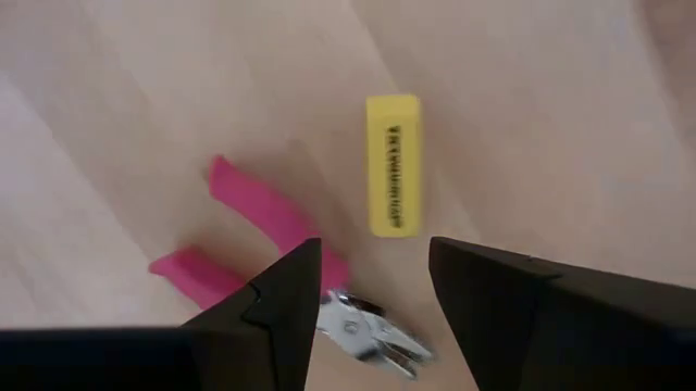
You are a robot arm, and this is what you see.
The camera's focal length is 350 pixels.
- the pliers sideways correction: 0.9 cm to the left
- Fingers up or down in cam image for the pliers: Down
